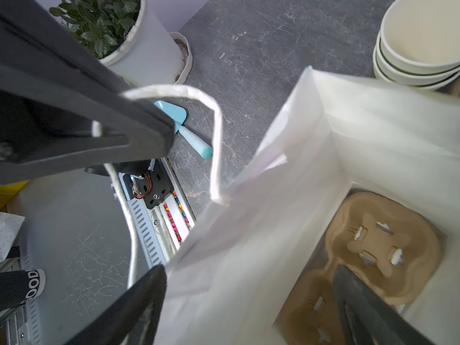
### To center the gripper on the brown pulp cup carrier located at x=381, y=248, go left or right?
right

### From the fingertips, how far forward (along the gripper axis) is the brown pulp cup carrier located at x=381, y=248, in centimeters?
9.1

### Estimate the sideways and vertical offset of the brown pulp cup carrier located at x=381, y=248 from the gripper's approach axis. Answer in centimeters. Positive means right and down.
(15.0, 8.6)

